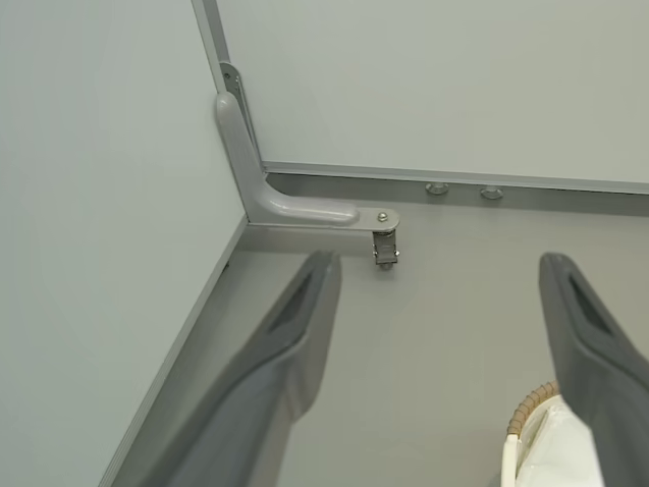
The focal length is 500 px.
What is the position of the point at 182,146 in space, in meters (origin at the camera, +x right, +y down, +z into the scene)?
(-0.142, -0.102, 0.551)

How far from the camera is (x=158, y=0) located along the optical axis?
48.8 cm

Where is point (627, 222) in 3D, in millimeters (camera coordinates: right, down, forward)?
(484, -35, 725)

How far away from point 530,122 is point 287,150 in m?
0.363

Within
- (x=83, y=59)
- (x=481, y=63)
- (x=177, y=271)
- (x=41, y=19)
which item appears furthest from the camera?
(x=481, y=63)

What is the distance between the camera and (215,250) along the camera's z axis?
25.18 inches

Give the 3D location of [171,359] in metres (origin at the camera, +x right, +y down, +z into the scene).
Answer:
(-0.156, 0.120, 0.560)

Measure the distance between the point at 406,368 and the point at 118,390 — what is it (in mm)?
300

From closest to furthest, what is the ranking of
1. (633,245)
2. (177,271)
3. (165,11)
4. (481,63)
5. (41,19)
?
(41,19)
(165,11)
(177,271)
(481,63)
(633,245)

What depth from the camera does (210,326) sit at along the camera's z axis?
688 mm

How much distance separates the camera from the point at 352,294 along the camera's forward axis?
69.0 cm

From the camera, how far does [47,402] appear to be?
400 mm

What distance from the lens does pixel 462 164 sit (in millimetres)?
730

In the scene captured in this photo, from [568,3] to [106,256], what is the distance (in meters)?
0.562

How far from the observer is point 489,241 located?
0.734 meters

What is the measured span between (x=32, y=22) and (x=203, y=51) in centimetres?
23.4

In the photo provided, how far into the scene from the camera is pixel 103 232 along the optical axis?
1.462 ft

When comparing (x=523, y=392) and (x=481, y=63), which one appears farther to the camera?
(x=481, y=63)

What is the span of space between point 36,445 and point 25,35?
282 millimetres

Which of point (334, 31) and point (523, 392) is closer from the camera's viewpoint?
point (523, 392)

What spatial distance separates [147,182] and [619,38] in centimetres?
56.4

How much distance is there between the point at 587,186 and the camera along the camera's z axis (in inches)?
27.61

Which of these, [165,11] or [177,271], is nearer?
[165,11]
